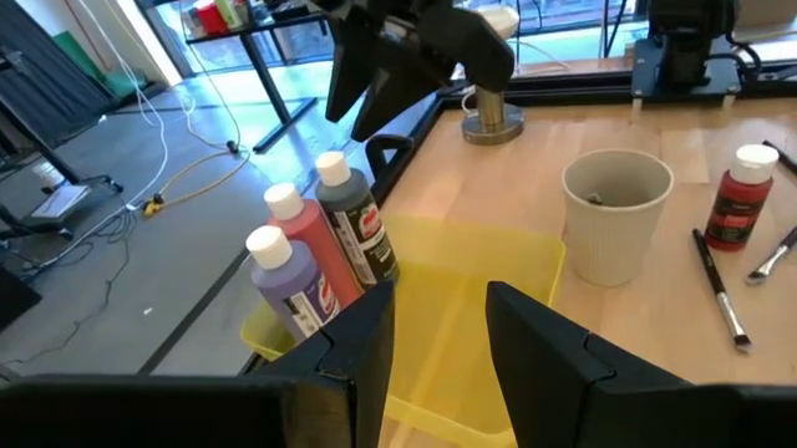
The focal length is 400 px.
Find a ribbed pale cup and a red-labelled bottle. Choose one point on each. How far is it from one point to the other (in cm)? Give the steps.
Ribbed pale cup: pixel (618, 176), depth: about 36.3 cm
Red-labelled bottle: pixel (745, 186), depth: about 33.2 cm
Gap across the image: about 9.1 cm
Depth gap = 36.3 - 33.2 = 3.1 cm
Total distance = sqrt(gap across the image^2 + depth gap^2) = sqrt(9.1^2 + 3.1^2) = 9.6 cm
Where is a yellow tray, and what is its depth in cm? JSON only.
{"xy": [455, 255], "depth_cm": 42.9}
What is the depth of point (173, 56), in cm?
436.5
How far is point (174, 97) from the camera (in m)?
4.26
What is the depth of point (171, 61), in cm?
440.1
